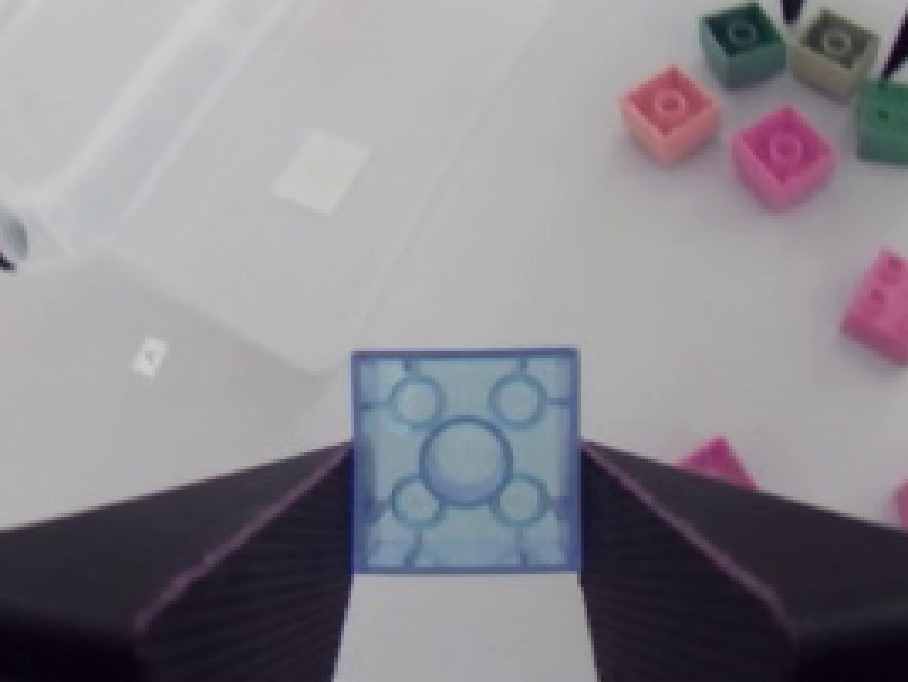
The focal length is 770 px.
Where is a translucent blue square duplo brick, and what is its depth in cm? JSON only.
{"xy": [464, 413], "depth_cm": 10.2}
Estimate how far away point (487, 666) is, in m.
0.24
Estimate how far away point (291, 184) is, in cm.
37.1
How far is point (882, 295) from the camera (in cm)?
24.9
